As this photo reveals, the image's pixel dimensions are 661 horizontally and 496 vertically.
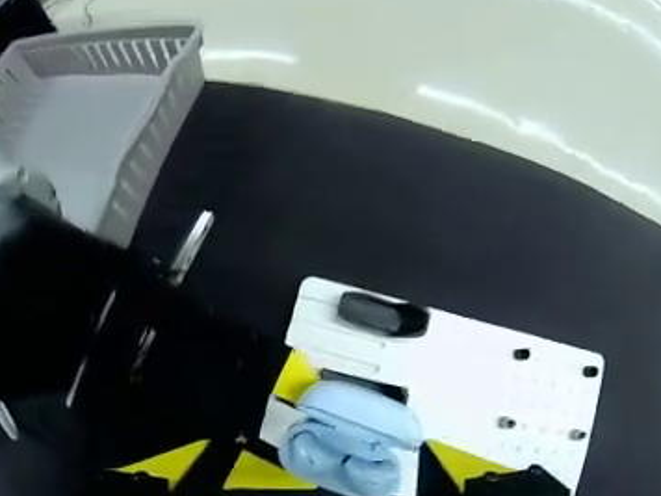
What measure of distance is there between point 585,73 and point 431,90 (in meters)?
0.803

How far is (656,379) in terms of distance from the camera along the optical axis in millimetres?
291

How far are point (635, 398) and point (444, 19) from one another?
5.584 ft

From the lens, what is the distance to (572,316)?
1.034 feet

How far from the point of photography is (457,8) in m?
1.510

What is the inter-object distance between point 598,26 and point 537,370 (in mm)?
2117

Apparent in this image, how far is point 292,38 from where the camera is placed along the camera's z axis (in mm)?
1502

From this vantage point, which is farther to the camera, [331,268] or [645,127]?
[645,127]

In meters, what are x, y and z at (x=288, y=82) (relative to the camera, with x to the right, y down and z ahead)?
(-0.156, -0.636, 1.405)

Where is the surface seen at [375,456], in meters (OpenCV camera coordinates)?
(0.017, 0.076, 0.130)

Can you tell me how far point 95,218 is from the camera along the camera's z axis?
0.902 feet

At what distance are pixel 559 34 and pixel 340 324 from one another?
1971mm

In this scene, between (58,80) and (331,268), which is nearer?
(331,268)

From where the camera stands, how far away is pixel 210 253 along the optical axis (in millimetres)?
335

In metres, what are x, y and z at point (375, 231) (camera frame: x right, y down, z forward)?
(0.039, -0.015, 0.341)

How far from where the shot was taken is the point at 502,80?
135.6cm

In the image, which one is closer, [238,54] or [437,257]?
[437,257]

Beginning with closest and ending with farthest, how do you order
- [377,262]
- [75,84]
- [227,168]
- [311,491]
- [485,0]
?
[311,491], [377,262], [227,168], [75,84], [485,0]

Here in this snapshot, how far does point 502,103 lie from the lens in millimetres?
1316

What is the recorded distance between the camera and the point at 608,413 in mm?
283

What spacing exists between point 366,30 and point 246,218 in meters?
1.489

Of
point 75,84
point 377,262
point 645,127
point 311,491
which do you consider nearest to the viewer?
point 311,491

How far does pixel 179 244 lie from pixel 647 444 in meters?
0.511
